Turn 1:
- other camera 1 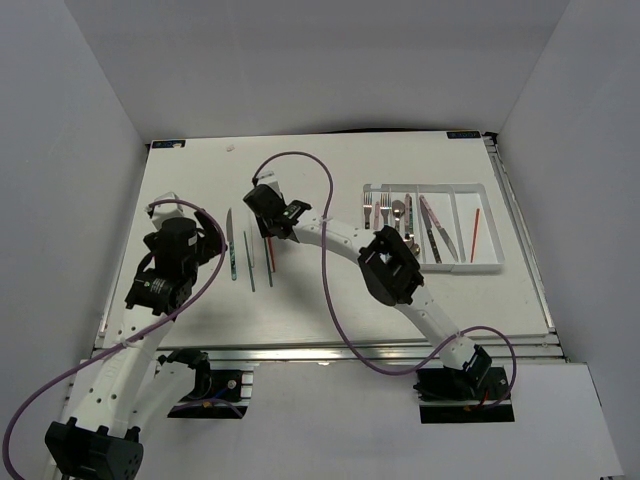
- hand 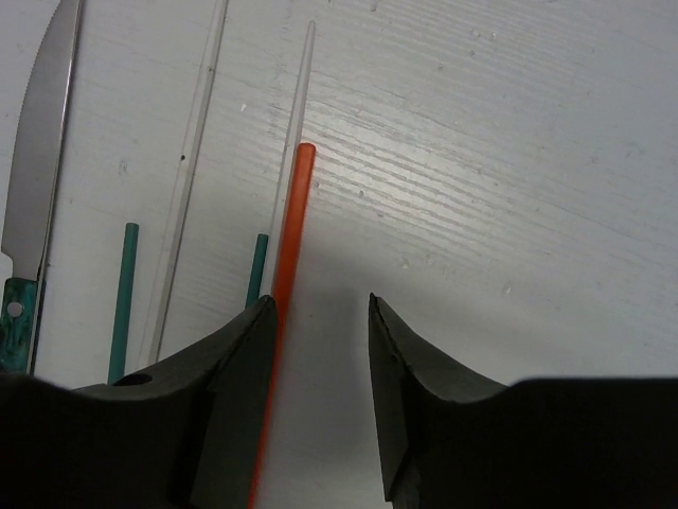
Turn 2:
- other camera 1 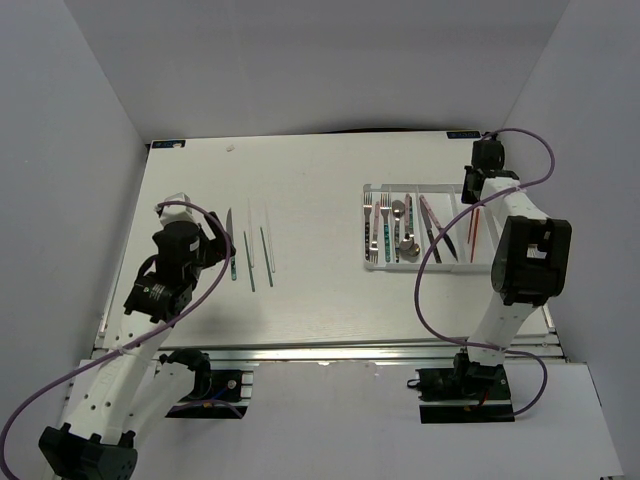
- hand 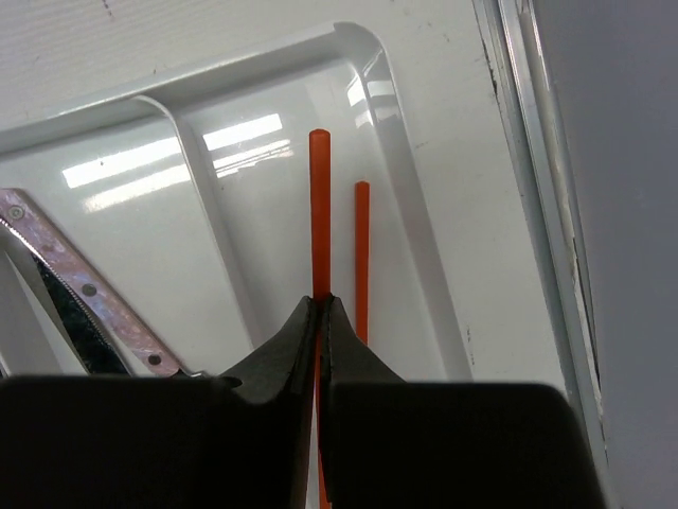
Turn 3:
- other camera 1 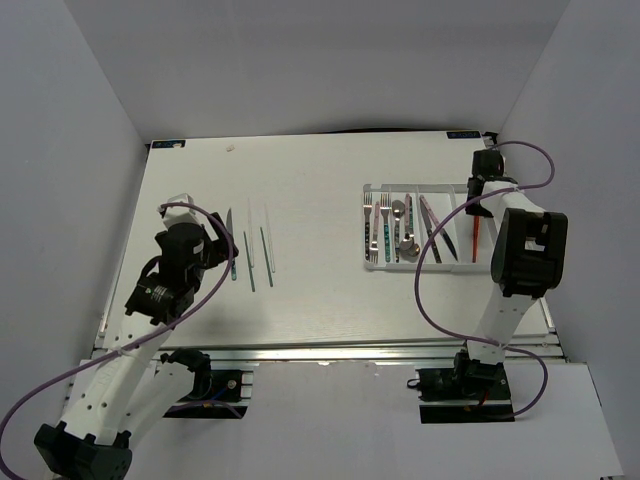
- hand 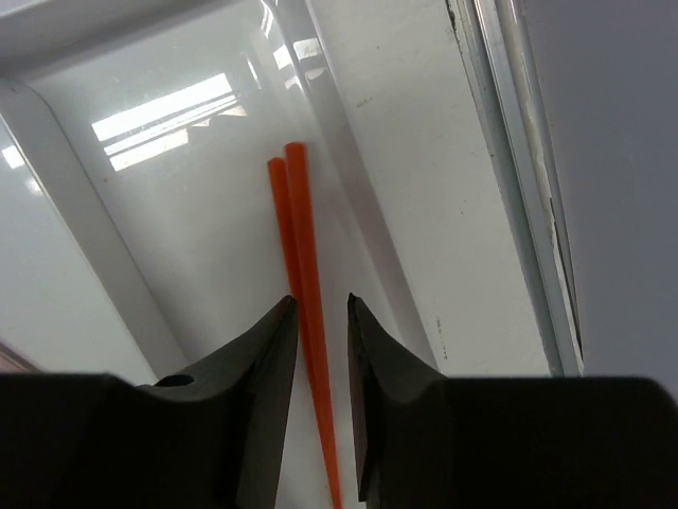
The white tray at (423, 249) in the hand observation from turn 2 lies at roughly 231 mm from the camera.
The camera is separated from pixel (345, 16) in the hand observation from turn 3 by 162 mm.
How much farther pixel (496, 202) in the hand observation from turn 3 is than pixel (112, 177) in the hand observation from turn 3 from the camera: 47 mm.
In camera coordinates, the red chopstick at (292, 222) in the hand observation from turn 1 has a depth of 169 mm.
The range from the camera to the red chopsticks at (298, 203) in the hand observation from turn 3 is 170 mm.
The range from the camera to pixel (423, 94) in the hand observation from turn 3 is 178 mm.
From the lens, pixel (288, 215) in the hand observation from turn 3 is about 173 mm away.
